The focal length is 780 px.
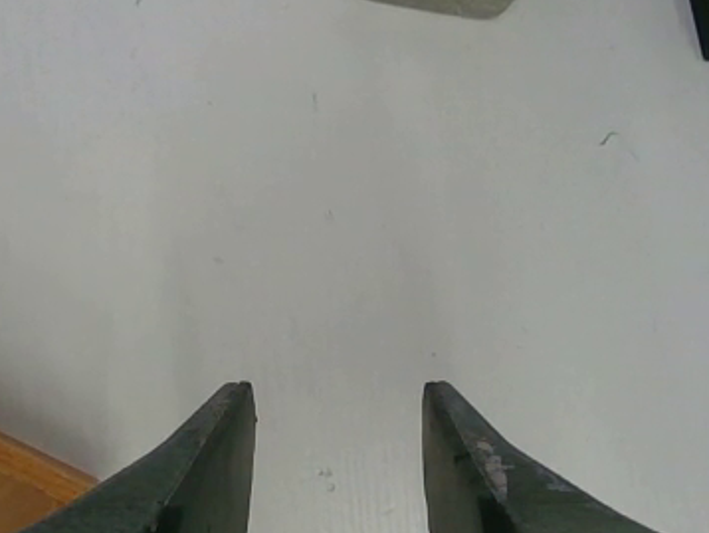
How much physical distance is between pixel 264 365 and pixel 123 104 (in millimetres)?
104

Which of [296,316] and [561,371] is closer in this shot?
[296,316]

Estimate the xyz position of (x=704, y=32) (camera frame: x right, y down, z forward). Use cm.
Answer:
(15.1, -10.1, 33.8)

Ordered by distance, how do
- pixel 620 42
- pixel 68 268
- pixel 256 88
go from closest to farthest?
1. pixel 68 268
2. pixel 256 88
3. pixel 620 42

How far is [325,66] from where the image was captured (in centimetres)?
29.4

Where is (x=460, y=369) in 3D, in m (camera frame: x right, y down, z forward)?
(0.039, 0.038, 0.281)

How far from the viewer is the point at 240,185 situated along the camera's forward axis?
0.275 m

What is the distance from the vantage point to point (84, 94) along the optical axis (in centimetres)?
26.8

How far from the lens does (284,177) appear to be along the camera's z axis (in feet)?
0.919

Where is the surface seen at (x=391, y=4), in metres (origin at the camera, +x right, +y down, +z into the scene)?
(0.014, -0.102, 0.307)

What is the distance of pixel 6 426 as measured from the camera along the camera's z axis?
238mm

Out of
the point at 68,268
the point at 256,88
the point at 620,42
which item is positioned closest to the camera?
the point at 68,268

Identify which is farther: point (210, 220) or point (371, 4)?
point (371, 4)

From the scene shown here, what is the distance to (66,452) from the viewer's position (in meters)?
0.241

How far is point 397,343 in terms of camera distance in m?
0.277

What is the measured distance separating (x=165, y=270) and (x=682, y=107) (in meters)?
0.227

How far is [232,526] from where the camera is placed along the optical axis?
11.5cm

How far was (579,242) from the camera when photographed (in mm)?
306

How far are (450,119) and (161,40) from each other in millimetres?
112

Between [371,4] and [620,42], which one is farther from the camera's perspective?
[620,42]

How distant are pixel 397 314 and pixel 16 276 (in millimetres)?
129

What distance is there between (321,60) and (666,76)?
0.152m
